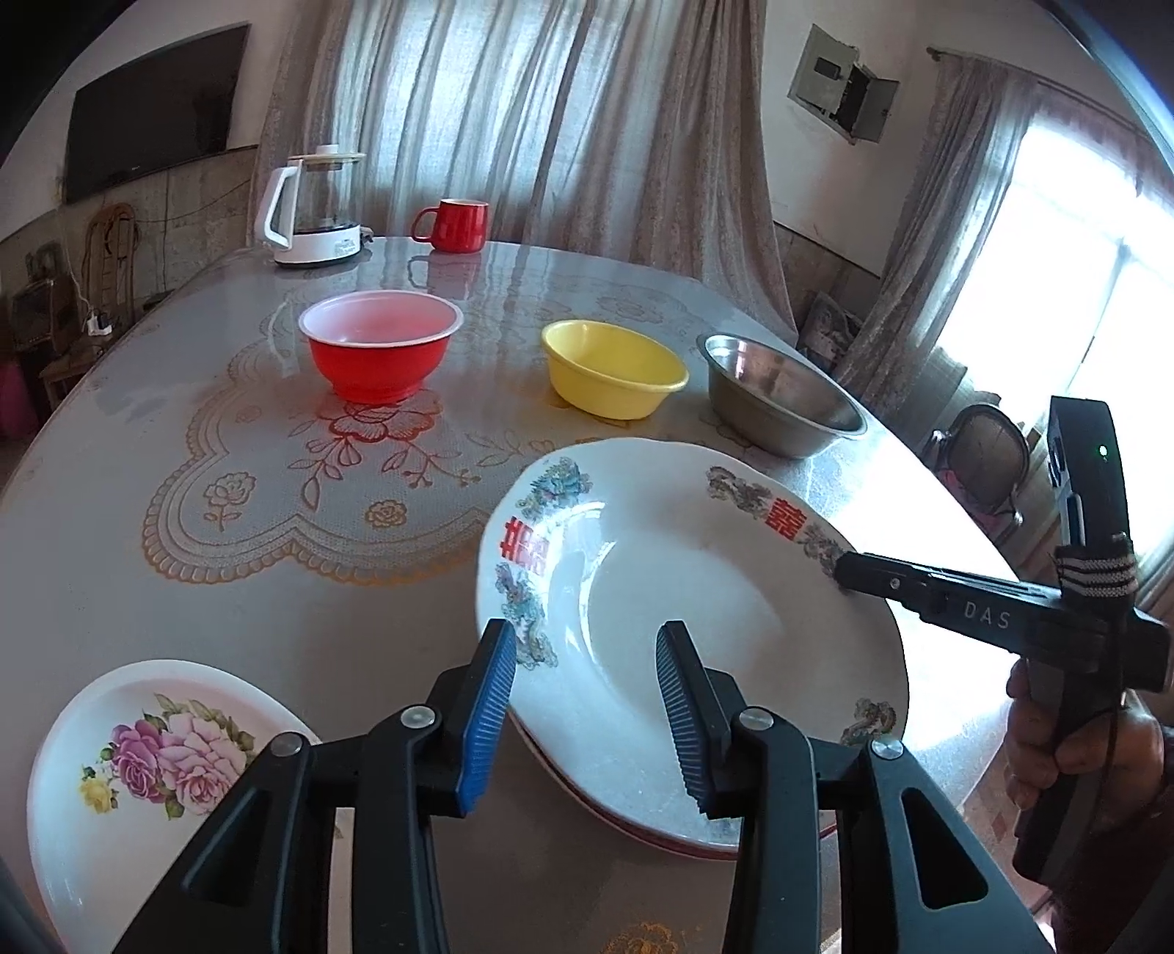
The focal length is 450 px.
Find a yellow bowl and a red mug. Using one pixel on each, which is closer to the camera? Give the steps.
Yellow bowl: pixel (621, 356), depth: about 36.9 cm
Red mug: pixel (462, 220), depth: about 57.4 cm
Comparison: 36.9 < 57.4
Closer to the camera: yellow bowl
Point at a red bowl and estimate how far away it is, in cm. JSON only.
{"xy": [413, 323], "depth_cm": 30.3}
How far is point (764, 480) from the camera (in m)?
0.234
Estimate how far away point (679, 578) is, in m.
0.215
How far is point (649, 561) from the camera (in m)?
0.217
